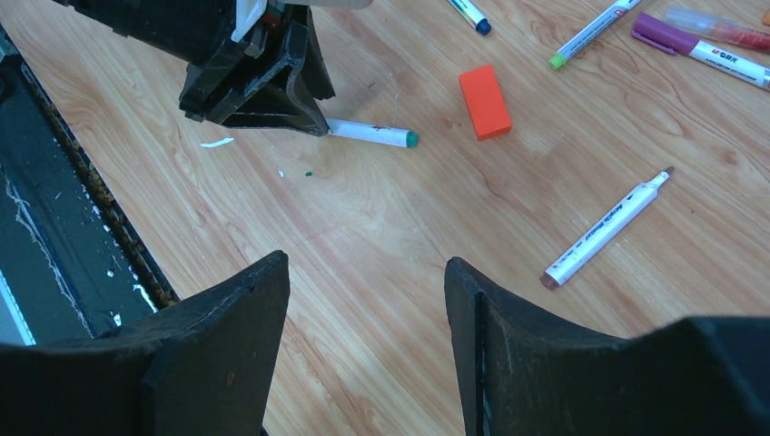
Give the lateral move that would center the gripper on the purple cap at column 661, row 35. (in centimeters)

Something like 19 centimeters to the right.

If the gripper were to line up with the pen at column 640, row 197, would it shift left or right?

The answer is right.

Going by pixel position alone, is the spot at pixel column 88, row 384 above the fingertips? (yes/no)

No.

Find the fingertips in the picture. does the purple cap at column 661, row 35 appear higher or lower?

In the picture, the purple cap at column 661, row 35 appears higher than the fingertips.

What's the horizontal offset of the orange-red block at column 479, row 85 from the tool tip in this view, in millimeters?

Maybe 76 millimeters to the right.

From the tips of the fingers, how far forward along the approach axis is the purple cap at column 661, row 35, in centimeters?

The purple cap at column 661, row 35 is 18 centimeters ahead.

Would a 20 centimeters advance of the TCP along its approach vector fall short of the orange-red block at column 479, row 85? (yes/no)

no

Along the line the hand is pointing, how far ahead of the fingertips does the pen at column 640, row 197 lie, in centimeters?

9 centimeters more.

